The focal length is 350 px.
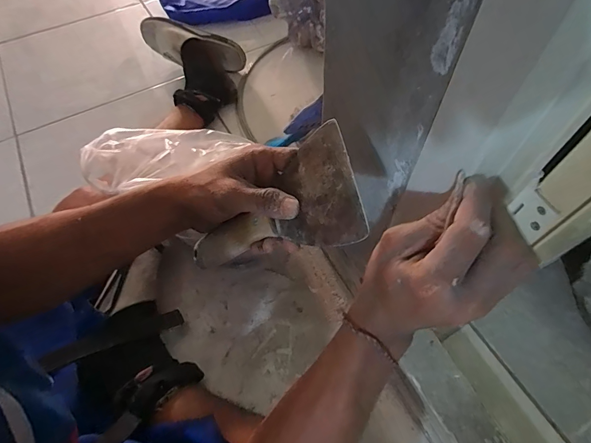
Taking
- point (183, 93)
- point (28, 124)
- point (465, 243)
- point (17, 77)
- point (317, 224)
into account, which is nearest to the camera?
point (465, 243)

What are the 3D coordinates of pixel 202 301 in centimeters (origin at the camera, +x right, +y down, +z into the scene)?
(-14.8, 12.8, 58.7)

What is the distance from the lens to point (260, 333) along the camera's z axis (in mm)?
560

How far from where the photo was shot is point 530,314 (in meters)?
0.56

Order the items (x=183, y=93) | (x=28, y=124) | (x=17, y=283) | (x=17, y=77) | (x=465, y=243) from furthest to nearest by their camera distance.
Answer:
(x=17, y=77), (x=28, y=124), (x=183, y=93), (x=17, y=283), (x=465, y=243)

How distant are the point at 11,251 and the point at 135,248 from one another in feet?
0.31

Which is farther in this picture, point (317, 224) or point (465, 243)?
point (317, 224)

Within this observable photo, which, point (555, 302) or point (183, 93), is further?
point (183, 93)

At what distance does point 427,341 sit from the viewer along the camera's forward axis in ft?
1.62

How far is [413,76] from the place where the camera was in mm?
217

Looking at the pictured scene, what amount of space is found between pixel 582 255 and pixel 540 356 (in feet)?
0.54

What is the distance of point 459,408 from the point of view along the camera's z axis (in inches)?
17.81

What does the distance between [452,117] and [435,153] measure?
0.03m

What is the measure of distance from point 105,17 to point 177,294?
0.94 metres

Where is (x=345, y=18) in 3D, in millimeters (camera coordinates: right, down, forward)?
(38, -150, 253)

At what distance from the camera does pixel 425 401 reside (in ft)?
1.52

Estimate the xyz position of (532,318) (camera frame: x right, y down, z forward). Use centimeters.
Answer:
(37.7, 15.2, 55.5)

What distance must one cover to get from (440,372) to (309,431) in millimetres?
289

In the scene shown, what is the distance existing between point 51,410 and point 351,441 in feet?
0.94

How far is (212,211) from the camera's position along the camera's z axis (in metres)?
0.29

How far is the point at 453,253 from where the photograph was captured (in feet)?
0.63

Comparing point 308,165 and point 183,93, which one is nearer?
point 308,165

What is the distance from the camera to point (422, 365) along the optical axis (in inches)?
18.96
